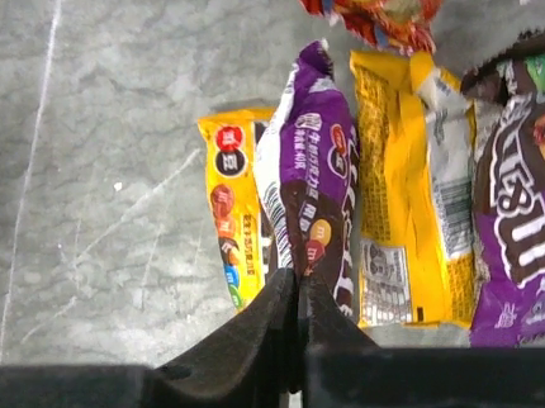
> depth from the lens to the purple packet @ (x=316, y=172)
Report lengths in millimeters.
158 millimeters
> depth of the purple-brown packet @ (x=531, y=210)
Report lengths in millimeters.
171 millimeters
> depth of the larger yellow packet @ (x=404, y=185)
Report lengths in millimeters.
187 millimeters
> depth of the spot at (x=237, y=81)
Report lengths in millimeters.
228 millimeters
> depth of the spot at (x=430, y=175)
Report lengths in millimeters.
189 millimeters
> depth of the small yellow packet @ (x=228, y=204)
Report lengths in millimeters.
213 millimeters
